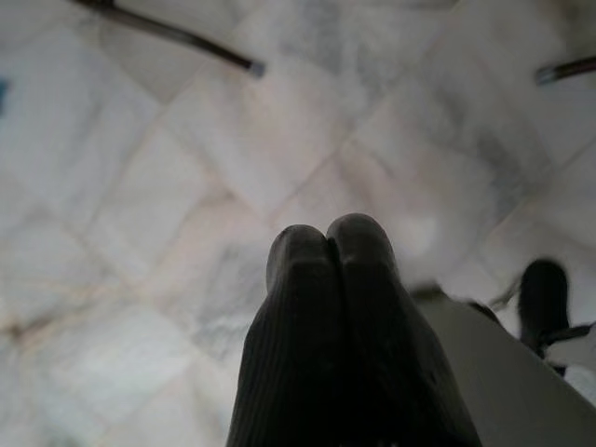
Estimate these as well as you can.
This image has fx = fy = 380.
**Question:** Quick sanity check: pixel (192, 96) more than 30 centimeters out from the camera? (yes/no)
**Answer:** Yes

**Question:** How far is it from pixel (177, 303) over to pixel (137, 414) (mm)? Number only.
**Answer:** 228

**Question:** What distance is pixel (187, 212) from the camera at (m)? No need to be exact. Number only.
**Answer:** 0.67

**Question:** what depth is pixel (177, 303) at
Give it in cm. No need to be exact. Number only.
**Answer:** 68

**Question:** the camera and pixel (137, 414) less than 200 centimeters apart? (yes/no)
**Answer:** Yes

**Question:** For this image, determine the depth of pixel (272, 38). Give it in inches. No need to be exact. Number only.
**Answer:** 25

